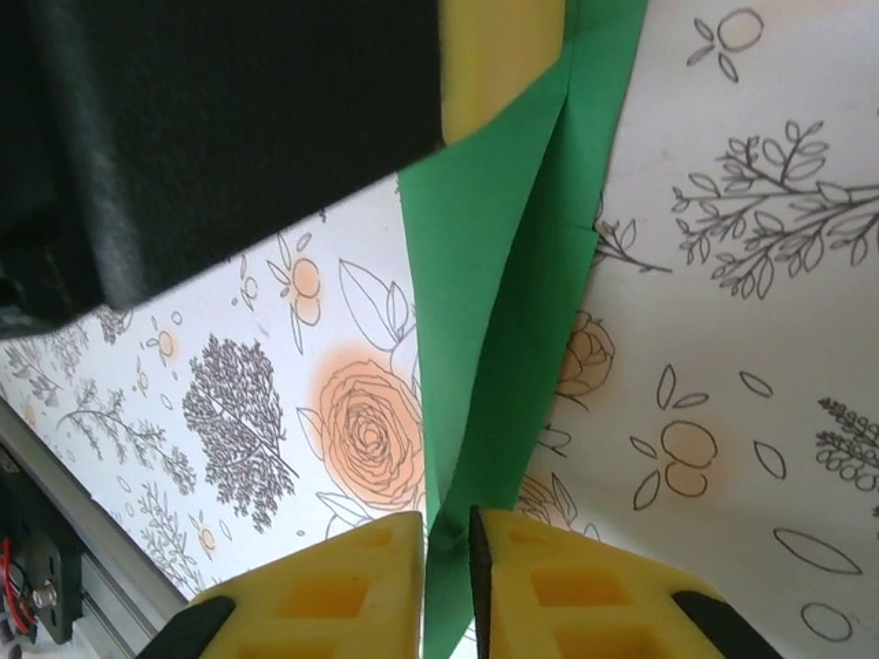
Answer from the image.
> what correction lines the end effector up with the green paper sheet at 499,209? horizontal and vertical
Use cm. Return JSON. Count right and down as positive.
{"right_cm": 0.9, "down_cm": -5.0}
> How far ahead of your fingertips is the green paper sheet at 499,209, counting only the way the gripper faces, in cm? Return JSON.
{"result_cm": 3.0}
